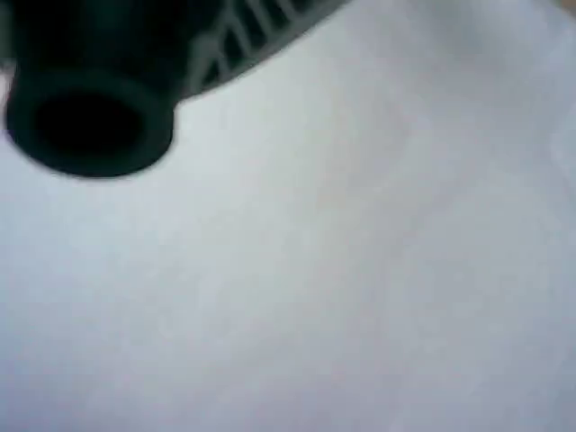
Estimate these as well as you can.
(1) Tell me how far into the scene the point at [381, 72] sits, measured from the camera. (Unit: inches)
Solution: Depth: 7.0 in.
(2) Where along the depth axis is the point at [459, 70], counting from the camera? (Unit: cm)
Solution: Roughly 17.9 cm from the viewpoint.
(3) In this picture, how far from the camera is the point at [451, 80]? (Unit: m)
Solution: Around 0.181 m.
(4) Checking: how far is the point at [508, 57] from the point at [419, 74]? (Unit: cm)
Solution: Straight line: 3.8 cm.
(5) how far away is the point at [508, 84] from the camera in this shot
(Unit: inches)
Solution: 7.1 in or so.
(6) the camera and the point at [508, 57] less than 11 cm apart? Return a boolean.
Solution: false
